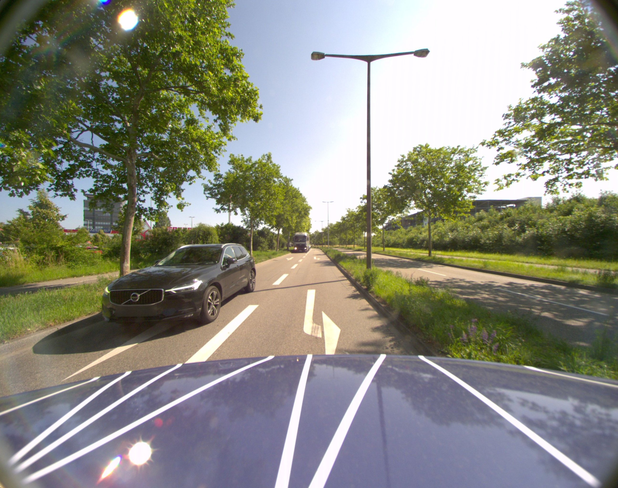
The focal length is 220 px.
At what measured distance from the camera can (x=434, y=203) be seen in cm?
1995

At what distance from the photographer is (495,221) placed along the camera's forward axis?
32856 mm

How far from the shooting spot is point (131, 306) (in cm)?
358

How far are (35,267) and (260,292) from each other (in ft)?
38.9

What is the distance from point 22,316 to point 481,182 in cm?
2623

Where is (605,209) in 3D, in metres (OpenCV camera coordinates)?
(25.90, -3.25, 19.08)

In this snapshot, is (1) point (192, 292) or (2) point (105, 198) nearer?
(1) point (192, 292)

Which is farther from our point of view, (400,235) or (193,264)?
(400,235)

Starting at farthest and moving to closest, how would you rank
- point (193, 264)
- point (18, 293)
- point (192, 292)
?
1. point (18, 293)
2. point (193, 264)
3. point (192, 292)

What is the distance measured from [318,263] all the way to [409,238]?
41.1m

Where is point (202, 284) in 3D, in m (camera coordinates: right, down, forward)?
(-2.15, 0.76, 4.31)

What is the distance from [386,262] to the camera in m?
19.8

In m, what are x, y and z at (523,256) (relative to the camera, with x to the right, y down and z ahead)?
(20.88, 1.03, 21.24)

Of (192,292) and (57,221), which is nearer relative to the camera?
(192,292)

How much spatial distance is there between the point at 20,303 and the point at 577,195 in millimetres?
42459

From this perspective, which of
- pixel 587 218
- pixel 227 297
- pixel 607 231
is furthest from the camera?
pixel 587 218

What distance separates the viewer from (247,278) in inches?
267

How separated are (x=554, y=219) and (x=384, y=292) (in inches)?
1023

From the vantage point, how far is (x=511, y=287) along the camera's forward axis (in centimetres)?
848

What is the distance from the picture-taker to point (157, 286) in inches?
152

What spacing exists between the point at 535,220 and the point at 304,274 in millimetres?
28383

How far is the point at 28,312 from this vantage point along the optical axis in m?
4.57

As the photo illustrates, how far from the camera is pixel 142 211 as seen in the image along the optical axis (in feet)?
32.1
